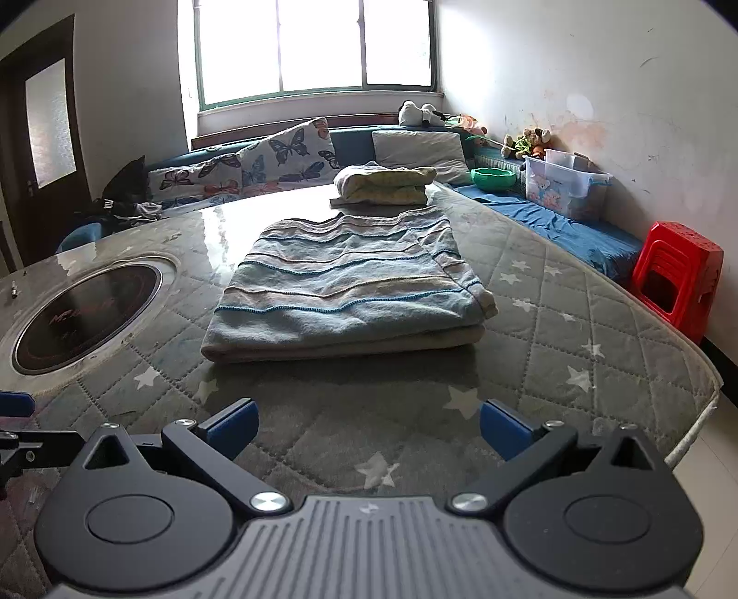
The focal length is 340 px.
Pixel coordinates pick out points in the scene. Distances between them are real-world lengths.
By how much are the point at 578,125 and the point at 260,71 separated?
237.2cm

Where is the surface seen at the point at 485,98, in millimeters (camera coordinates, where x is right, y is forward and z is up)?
(848, 2016, 1617)

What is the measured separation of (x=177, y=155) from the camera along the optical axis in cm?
173.3

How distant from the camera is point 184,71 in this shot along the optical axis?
5.128 ft

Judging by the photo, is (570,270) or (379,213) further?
(379,213)

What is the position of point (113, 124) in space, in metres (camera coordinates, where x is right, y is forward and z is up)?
(-1.632, 1.439, 1.243)

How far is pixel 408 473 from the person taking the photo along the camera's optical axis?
0.162m

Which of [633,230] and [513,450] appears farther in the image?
[633,230]

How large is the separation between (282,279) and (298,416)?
0.140 metres

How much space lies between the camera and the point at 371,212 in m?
0.505

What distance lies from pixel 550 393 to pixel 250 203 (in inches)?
23.28

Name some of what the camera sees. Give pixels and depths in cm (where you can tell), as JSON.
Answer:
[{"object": "striped blue garment", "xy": [346, 295], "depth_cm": 25.7}, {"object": "window", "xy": [314, 46]}, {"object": "red stool", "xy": [676, 281]}]

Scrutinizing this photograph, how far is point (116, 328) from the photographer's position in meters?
0.279

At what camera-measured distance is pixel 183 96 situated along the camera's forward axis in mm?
1589

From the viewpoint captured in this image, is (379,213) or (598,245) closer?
(379,213)

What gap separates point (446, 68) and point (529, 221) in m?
1.976

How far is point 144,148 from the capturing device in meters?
1.611

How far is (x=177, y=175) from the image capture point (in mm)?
1617
